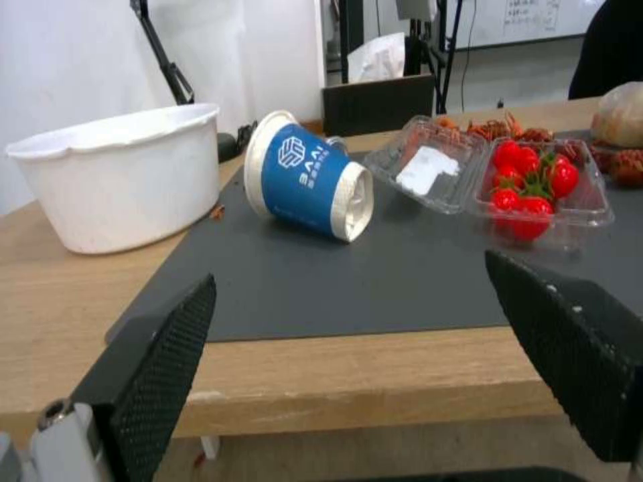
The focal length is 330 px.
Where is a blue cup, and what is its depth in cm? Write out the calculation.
Pixel: (309, 180)
Opposite edges: (248, 147), (369, 222)
Size in the image = sqrt((369 - 248)^2 + (222 - 147)^2) = 142 px
Physical size ≈ 13.6 cm
Depth = focal length * physical size / size in the image = 330 * 13.6 / 142 = 31.6 cm
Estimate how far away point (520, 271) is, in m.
0.099
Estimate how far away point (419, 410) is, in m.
0.185
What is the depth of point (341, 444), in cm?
109.7
